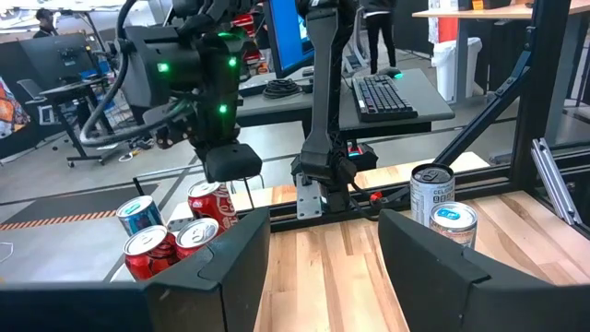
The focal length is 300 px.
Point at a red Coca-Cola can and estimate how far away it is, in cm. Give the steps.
Location: (209, 199)
Edge pixels: (193, 213), (231, 199)
Apparent size = √((231 − 193)² + (213 − 199)²) = 40 px
Actual size ≈ 6.1 cm
Depth = focal length × actual size ÷ apparent size = 300 × 6.1 ÷ 40 = 45.8 cm
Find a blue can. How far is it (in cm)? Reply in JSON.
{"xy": [138, 212], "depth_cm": 42.7}
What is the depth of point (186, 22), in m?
0.302
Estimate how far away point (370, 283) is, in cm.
45.6
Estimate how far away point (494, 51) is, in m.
2.971
